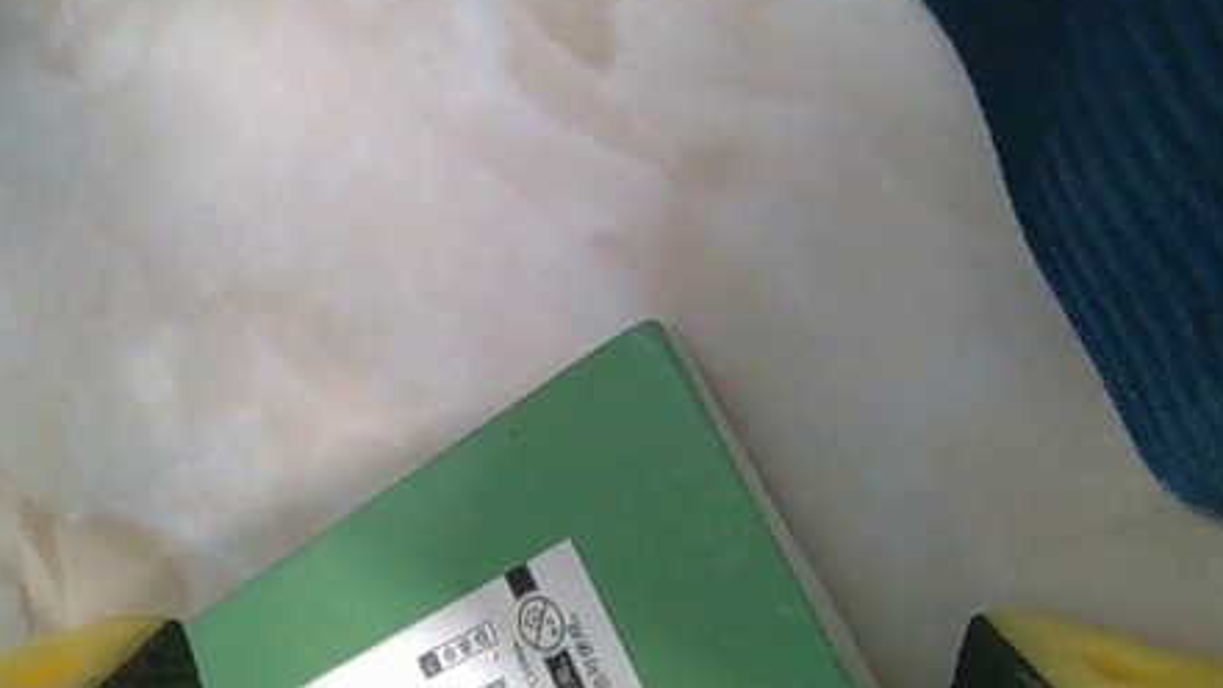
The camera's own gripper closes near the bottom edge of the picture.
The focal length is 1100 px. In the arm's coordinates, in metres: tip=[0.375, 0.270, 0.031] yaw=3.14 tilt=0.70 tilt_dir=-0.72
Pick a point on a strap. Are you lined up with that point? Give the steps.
Strap: at (1071, 84)
Spot straight below the gripper: (616, 647)
Error right in the image ~ 0.038 m
Error up in the image ~ 0.048 m
Image right, in the arm's axes = (cos(yaw), sin(yaw)) = (cos(3.14), sin(3.14)) = (-1.000, 0.002)
Image up, in the arm's axes = (-sin(yaw), cos(yaw)) = (-0.002, -1.000)
Move = error right * image right + error up * image up = 0.038 * (-1.000, 0.002) + 0.048 * (-0.002, -1.000) = (-0.038, -0.048) m
New position = tip + move = (0.375, 0.270) + (-0.038, -0.048) = (0.337, 0.222) m
Length of the move = sqrt((-0.038)**2 + (-0.048)**2) = 0.061 m
Lined up (within 0.02 m)? 0.061 >= 0.02, so no
